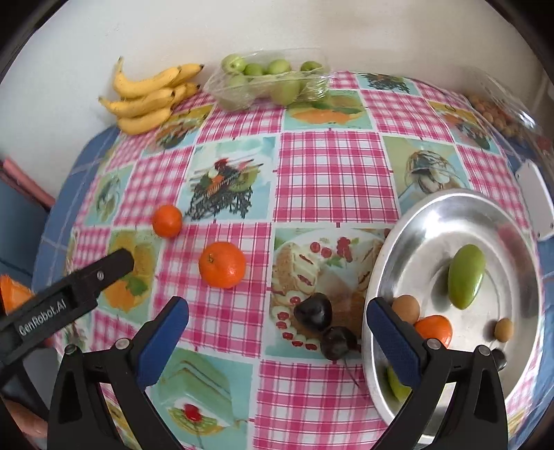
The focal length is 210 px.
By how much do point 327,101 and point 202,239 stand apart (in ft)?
0.84

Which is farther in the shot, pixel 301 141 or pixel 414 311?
pixel 301 141

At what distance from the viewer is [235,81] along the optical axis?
277 millimetres

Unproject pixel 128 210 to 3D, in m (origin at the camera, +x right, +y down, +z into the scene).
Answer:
(-0.217, -0.040, 0.256)

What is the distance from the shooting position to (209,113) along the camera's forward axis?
30.5cm

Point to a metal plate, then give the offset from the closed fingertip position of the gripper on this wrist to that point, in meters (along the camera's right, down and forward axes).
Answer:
(432, 221), offset (0.144, -0.052, 0.028)

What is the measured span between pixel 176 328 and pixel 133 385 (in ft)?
0.15

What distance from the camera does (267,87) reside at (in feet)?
0.75

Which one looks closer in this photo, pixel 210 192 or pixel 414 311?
pixel 414 311

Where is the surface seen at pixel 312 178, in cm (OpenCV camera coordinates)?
(3.8, -6.2, 21.3)

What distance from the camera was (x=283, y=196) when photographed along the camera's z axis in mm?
212

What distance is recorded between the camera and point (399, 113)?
22.8 cm

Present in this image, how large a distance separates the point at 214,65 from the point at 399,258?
45.1cm

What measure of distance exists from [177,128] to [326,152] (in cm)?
26.0

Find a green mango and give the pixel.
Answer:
[465,281]

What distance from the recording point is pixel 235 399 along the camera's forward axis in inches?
5.73

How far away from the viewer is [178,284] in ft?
0.65

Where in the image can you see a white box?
(534,200)

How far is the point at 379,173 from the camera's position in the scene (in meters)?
0.20

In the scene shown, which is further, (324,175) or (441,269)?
(324,175)
